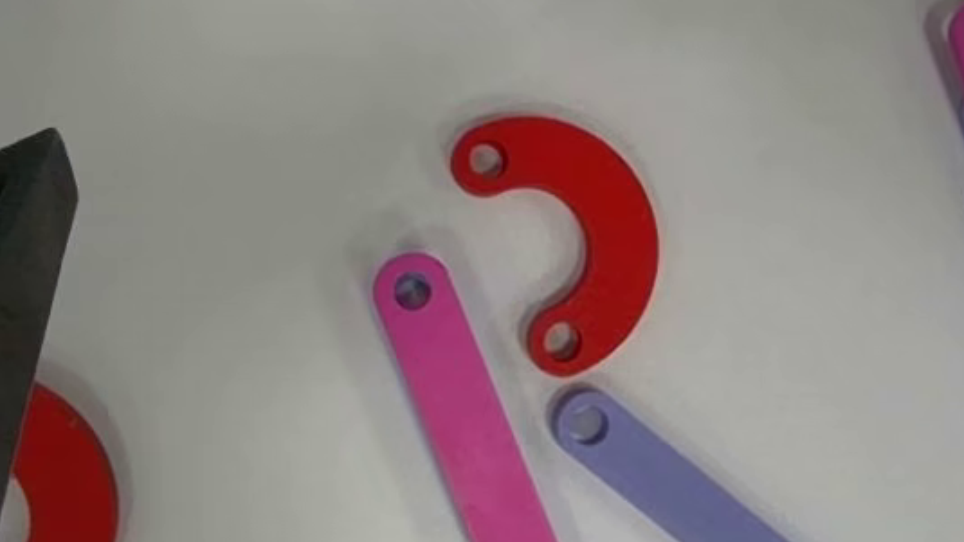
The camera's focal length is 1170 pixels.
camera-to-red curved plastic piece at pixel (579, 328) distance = 11.9 in
